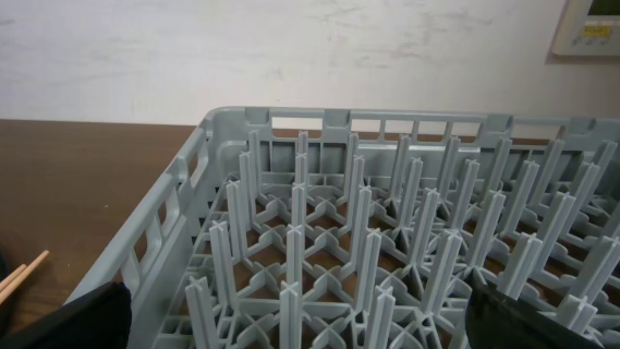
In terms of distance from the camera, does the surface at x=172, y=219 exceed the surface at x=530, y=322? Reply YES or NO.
YES.
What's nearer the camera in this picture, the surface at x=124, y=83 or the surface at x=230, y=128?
The surface at x=230, y=128.
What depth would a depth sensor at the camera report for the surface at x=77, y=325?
7.2 cm.
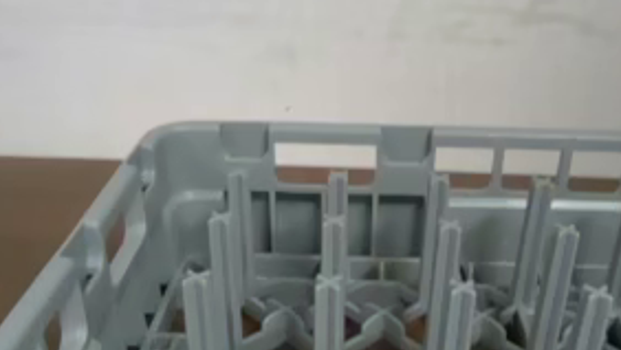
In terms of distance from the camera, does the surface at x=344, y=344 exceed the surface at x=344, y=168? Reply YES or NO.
NO.
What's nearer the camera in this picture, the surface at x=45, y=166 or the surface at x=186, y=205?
The surface at x=186, y=205.
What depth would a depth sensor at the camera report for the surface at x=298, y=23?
59.1 cm.
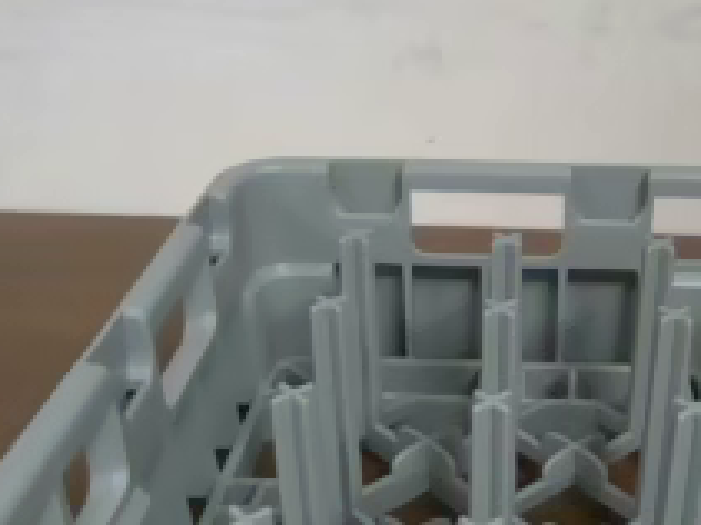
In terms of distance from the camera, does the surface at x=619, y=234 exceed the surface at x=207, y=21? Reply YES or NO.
NO.
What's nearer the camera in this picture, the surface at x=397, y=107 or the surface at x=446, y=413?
The surface at x=446, y=413.
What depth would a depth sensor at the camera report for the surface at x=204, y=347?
37.9 cm.
